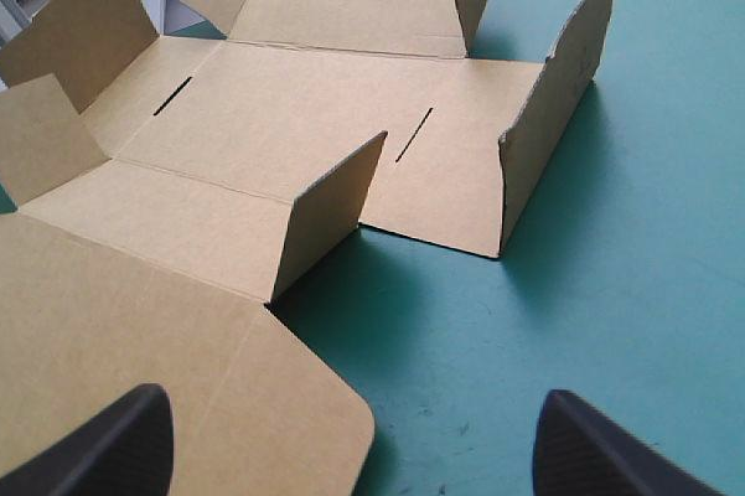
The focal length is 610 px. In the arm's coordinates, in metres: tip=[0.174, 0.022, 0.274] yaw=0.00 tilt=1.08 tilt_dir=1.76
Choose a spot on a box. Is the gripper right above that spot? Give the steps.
Box: at (139, 323)
Spot straight below the gripper: below the picture
Error right in the picture ~ -0.204 m
Error up in the picture ~ 0.176 m
Picture right, in the arm's axes = (cos(yaw), sin(yaw)) = (cos(0.00), sin(0.00)) = (1.000, 0.000)
Picture up, in the arm's axes = (-sin(yaw), cos(yaw)) = (0.000, 1.000)
Move = error right * picture right + error up * picture up = -0.204 * (1.000, 0.000) + 0.176 * (0.000, 1.000) = (-0.204, 0.176) m
New position = tip + move = (0.174, 0.022) + (-0.204, 0.176) = (-0.030, 0.198) m
Distance to move = sqrt((-0.204)**2 + 0.176**2) = 0.269 m
Lined up (within 0.02 m)? 0.269 >= 0.02, so no
